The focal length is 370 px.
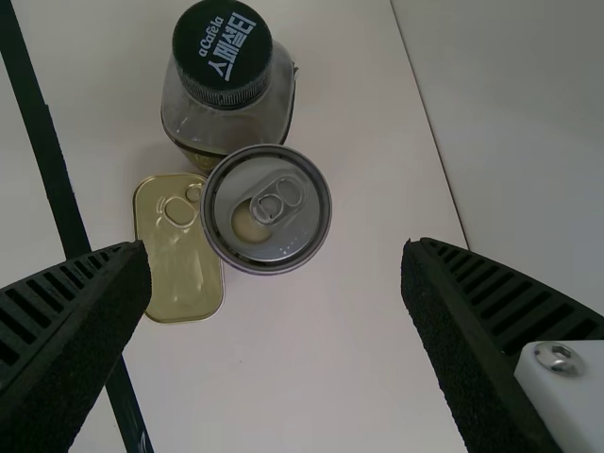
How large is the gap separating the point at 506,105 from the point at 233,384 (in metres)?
0.287

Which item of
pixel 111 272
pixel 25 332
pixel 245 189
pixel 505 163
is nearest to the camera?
pixel 25 332

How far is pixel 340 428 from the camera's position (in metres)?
0.305

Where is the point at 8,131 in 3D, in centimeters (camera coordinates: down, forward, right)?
(-7.3, 28.2, -22.7)

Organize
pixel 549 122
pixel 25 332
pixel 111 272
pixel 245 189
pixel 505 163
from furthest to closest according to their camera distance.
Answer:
pixel 505 163
pixel 549 122
pixel 245 189
pixel 111 272
pixel 25 332

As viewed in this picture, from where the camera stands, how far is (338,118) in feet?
1.048

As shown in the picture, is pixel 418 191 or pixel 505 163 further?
pixel 418 191

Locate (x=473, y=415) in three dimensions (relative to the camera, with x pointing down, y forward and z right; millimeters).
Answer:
(36, 70, 33)

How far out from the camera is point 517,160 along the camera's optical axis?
252mm

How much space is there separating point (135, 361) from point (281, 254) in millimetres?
200

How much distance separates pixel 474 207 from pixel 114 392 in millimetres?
325

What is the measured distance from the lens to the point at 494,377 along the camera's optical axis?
6.4 centimetres

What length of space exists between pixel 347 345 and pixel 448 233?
0.132 metres

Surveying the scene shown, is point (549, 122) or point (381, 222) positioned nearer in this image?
point (549, 122)

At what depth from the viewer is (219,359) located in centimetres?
29.5

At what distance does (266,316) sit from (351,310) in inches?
2.80

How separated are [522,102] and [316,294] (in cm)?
20.1

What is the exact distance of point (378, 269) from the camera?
0.317 meters

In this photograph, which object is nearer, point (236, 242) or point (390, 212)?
point (236, 242)

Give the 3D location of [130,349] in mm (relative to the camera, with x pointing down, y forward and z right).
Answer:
(96, 286, -134)

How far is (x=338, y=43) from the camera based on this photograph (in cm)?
32.3

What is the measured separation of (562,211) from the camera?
0.756ft

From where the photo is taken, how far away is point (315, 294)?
12.14 inches
